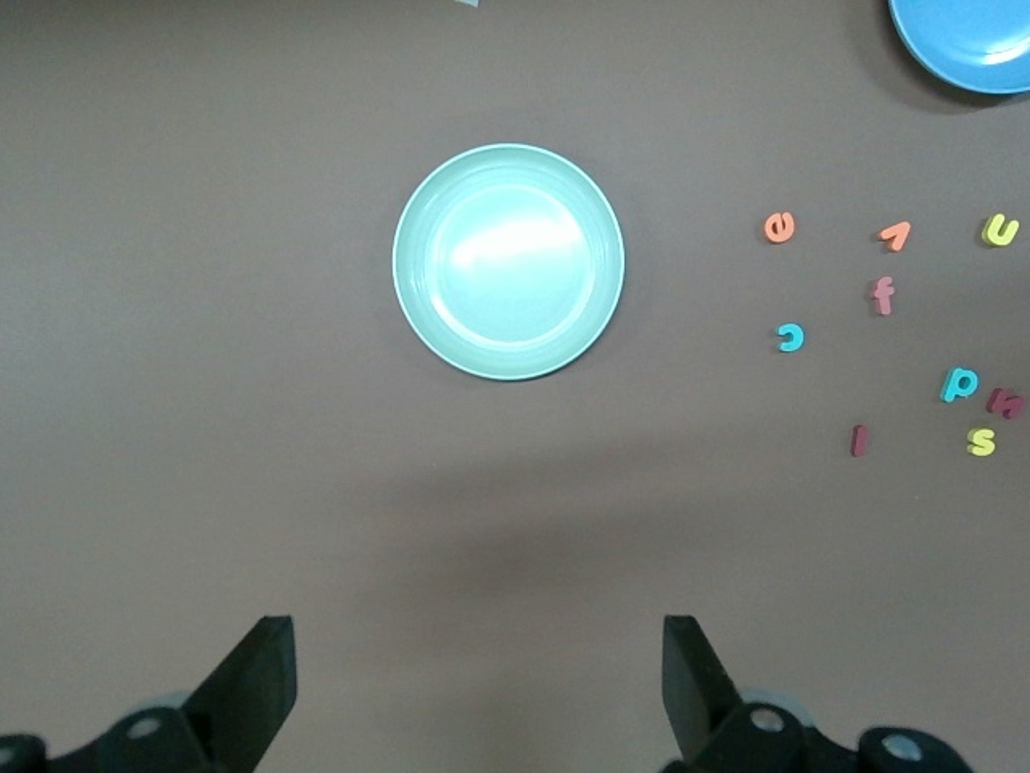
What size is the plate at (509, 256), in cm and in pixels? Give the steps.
Real size ≈ 19.8 cm
Edge pixels: (508, 144), (508, 379)
Apparent size = 379 − 144 = 235 px
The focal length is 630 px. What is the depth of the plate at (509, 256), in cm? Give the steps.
Distance from the camera = focal length × real size ÷ apparent size = 630 × 19.8 ÷ 235 = 53.1 cm
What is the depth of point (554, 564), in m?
0.58
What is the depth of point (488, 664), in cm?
59.8
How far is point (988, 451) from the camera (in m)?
0.56
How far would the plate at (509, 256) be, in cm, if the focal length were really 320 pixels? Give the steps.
Distance from the camera = focal length × real size ÷ apparent size = 320 × 19.8 ÷ 235 = 27.0 cm
